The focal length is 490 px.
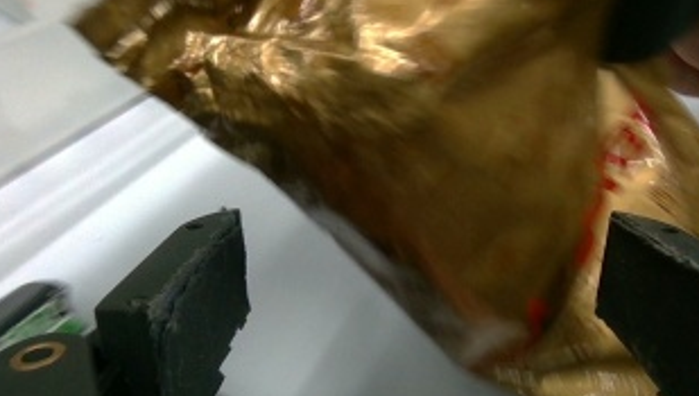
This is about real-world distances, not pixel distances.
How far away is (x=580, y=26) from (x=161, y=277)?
75 millimetres

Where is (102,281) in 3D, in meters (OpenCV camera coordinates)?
(-0.074, 0.025, 0.153)

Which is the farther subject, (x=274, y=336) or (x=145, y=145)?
(x=145, y=145)

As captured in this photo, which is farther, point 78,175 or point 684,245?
point 78,175

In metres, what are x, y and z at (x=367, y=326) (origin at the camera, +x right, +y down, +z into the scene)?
(0.006, 0.042, 0.160)

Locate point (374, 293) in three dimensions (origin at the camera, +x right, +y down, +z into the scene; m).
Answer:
(0.009, 0.033, 0.169)

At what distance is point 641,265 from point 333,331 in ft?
0.336

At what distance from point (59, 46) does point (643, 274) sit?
0.162 m

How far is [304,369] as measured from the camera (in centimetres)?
14.7

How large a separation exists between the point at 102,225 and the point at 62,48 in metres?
0.055

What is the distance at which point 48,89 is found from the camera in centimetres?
15.7

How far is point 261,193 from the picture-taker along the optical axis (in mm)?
186

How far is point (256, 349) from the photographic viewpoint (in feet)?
0.488

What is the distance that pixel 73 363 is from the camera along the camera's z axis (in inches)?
2.50

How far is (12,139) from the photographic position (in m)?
0.157

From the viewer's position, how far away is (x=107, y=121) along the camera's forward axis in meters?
0.191

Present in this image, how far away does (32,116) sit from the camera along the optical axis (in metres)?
0.158

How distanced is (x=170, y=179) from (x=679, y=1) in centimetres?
16.0

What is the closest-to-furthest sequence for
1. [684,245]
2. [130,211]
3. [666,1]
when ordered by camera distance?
[684,245], [666,1], [130,211]

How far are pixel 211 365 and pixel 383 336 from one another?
0.284 ft

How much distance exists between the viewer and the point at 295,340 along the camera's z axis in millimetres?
153

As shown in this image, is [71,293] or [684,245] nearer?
[684,245]

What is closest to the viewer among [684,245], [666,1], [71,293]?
[684,245]
